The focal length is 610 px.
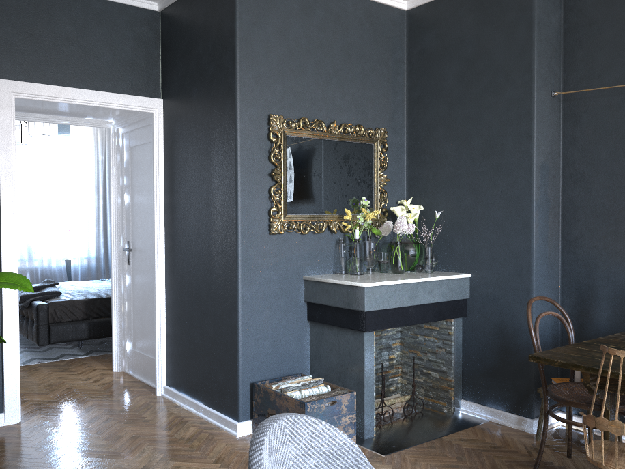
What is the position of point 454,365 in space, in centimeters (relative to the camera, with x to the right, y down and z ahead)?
(99, 91, 421)

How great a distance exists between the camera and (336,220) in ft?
13.9

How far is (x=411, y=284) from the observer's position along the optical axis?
385 cm

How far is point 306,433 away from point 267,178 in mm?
2422

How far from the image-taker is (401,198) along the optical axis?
15.3 feet

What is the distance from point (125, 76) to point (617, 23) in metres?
3.33

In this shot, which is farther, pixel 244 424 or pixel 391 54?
pixel 391 54

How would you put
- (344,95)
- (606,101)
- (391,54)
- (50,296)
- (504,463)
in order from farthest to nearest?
(50,296)
(391,54)
(344,95)
(606,101)
(504,463)

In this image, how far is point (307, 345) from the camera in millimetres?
4116

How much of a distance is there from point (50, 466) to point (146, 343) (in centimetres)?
177

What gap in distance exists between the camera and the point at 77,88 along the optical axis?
427cm

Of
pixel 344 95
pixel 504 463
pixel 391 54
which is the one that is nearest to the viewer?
pixel 504 463

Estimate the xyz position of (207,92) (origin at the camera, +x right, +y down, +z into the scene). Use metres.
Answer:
(-0.71, -0.95, 4.05)

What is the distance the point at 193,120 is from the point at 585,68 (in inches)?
102

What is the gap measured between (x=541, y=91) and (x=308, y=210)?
1665 millimetres

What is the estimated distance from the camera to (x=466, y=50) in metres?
4.20

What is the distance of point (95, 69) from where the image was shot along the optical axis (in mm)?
4343

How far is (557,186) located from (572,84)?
2.15 feet

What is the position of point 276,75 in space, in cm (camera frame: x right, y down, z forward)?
(-23, -103, 393)

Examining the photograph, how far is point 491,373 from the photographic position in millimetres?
4082

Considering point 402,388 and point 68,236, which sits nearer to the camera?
point 402,388

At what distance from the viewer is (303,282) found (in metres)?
4.08
